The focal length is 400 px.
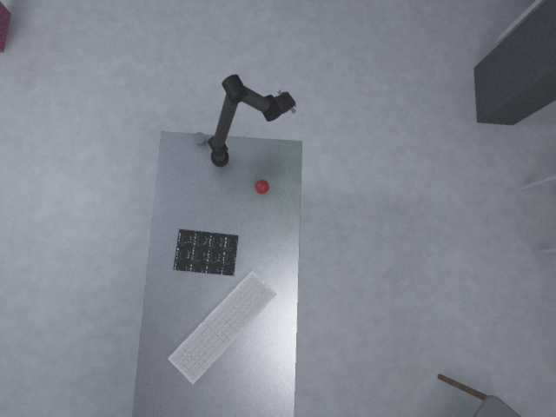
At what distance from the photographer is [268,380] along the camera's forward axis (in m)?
1.448

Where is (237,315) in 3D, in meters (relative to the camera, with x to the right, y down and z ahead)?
(-0.149, 0.396, 1.464)

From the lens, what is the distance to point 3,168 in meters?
2.122

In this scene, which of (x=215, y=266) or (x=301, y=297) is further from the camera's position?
(x=301, y=297)

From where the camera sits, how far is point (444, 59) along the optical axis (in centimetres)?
248.8

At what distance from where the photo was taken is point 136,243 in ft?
6.924

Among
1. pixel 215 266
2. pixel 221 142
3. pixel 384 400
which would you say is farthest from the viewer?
pixel 384 400

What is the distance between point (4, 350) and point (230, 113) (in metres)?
1.740

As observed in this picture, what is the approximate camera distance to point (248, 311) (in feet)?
4.825

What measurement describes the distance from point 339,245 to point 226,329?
952 mm

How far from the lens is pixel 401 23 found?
8.231 ft

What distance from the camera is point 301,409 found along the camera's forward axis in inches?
79.82

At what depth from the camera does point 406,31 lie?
250.1 centimetres

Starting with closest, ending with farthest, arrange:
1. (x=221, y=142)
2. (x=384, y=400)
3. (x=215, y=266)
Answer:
(x=221, y=142), (x=215, y=266), (x=384, y=400)

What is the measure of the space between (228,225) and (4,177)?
4.620ft

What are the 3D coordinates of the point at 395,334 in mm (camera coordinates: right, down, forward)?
(636, 678, 2141)

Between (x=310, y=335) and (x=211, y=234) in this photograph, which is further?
(x=310, y=335)

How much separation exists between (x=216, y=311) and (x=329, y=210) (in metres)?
1.001

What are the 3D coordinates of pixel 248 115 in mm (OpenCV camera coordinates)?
(-174, -542, 2302)

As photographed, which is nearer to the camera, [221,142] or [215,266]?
[221,142]

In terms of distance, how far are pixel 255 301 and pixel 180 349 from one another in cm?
31.7

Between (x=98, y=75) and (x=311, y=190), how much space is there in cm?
138.4

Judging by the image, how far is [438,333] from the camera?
2163 millimetres
